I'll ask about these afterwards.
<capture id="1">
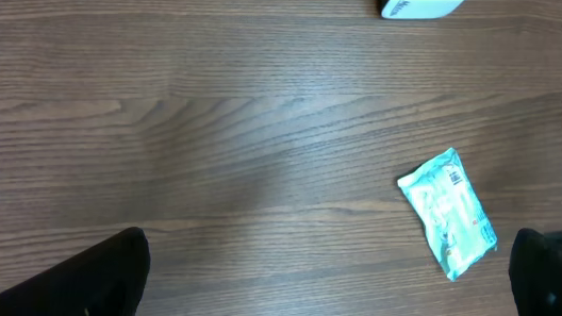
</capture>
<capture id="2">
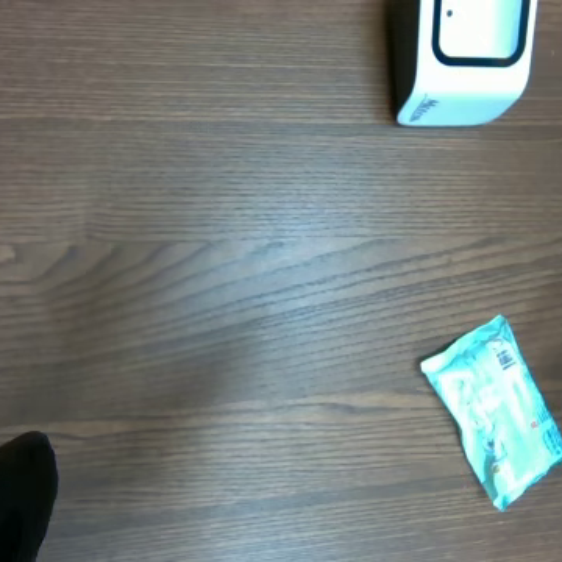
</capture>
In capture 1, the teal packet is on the right.
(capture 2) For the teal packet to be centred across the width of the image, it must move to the left.
